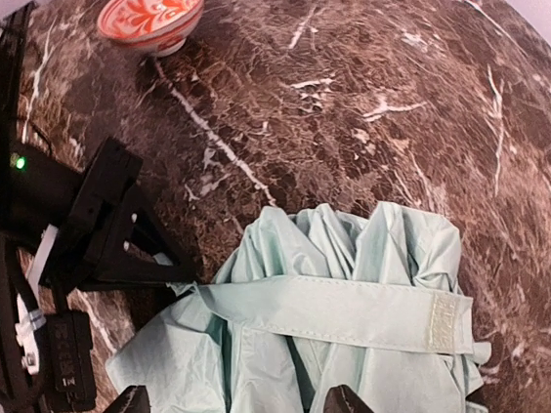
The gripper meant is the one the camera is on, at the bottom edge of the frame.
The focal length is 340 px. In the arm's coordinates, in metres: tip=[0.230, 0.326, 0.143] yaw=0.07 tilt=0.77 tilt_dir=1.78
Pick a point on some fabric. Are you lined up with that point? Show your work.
Fabric: at (328, 299)
Going straight down, the gripper lands at: (253, 382)
Offset right in the picture: about 0.036 m
Offset up in the picture: about 0.039 m
Picture right, in the arm's axes = (cos(yaw), sin(yaw)) = (cos(0.07), sin(0.07)) = (0.998, 0.070)
Picture up, in the arm's axes = (-sin(yaw), cos(yaw)) = (-0.070, 0.998)
Move = offset right * picture right + offset up * picture up = 0.036 * (0.998, 0.070) + 0.039 * (-0.070, 0.998) = (0.033, 0.041) m
Goal = tip + move = (0.230, 0.326) + (0.033, 0.041) = (0.263, 0.367) m
Length of the move = sqrt(0.033^2 + 0.041^2) = 0.053 m
Lined up (within 0.02 m)? 0.053 >= 0.02, so no
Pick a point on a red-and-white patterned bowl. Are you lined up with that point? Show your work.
Red-and-white patterned bowl: at (170, 23)
Going straight down, the gripper lands at: (253, 382)
Offset right in the picture: about -0.069 m
Offset up in the picture: about 0.280 m
Picture right, in the arm's axes = (cos(yaw), sin(yaw)) = (cos(0.07), sin(0.07)) = (0.998, 0.070)
Picture up, in the arm's axes = (-sin(yaw), cos(yaw)) = (-0.070, 0.998)
Move = offset right * picture right + offset up * picture up = -0.069 * (0.998, 0.070) + 0.280 * (-0.070, 0.998) = (-0.088, 0.275) m
Goal = tip + move = (0.230, 0.326) + (-0.088, 0.275) = (0.142, 0.601) m
Length of the move = sqrt((-0.088)^2 + 0.275^2) = 0.289 m
Lined up (within 0.02 m)? 0.289 >= 0.02, so no
